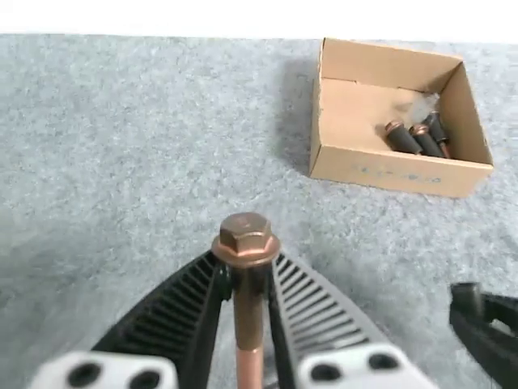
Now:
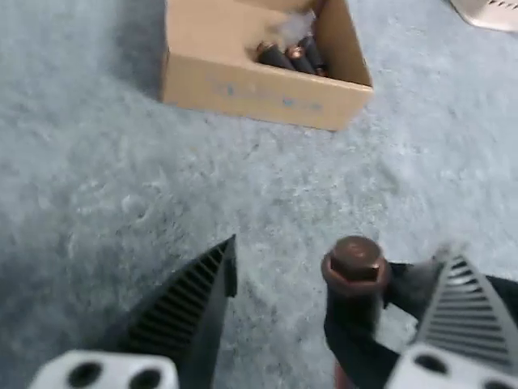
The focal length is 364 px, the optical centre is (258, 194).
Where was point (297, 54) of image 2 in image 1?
[421, 132]
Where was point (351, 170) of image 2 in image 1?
[472, 235]
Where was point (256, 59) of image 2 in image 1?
[385, 137]
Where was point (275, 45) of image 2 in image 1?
[402, 125]
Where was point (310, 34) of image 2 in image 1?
[433, 111]
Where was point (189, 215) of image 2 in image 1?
[331, 268]
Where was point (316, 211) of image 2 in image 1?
[437, 270]
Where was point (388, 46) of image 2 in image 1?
[513, 114]
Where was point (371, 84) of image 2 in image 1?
[490, 162]
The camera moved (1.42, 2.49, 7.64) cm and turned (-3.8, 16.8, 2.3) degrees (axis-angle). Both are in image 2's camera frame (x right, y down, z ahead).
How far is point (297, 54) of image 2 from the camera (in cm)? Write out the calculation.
Match in image 1: (421, 132)
Lens distortion: small
Without the rotation = (421, 132) rotated by (3.8, -16.8, -2.3) degrees = (303, 109)
Disparity in y = 109 − 54 = 55 px
Pixels from centre = 109 − 194 = -85 px
Depth = (focal length × move down − pixels from centre × move ahead) / disparity = (364 × 2.49 − (-85) × 7.64) / 55 = (906.36 − (-649.4)) / 55 = 1555.76 / 55 = 28.3 cm
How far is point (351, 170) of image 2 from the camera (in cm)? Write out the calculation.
Match in image 1: (472, 235)
Lens distortion: small
Without the rotation = (472, 235) rotated by (3.8, -16.8, -2.3) degrees = (347, 202)
Disparity in y = 202 − 170 = 32 px
Pixels from centre = 202 − 194 = 8 px
Depth = (focal length × move down − pixels from centre × move ahead) / disparity = (364 × 2.49 − 8 × 7.64) / 32 = (906.36 − 61.12) / 32 = 845.24 / 32 = 26.4 cm
